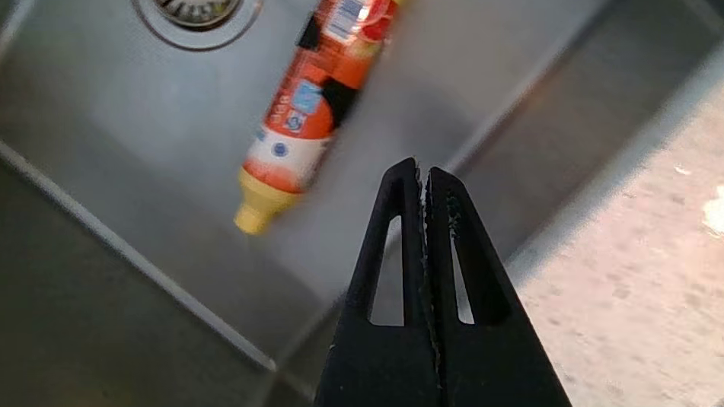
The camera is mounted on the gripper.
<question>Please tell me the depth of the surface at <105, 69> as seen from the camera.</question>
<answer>41.6 cm</answer>
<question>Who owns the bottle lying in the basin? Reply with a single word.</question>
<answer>Unknown</answer>
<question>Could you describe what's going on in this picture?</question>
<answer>A gripper with two dark, tapered fingers is held over a metal sink, with its fingertips close together. A bottle with a colourful label lies in the basin near the round drain. A pale speckled surface runs along the right side.</answer>
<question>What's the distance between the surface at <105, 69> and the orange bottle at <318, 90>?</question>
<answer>19.7 cm</answer>
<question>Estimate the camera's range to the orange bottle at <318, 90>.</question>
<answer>35.6 cm</answer>
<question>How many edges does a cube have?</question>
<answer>A cube has twelve edges.</answer>
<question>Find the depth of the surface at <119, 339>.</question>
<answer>37.8 cm</answer>
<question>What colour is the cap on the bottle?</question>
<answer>The cap is yellow.</answer>
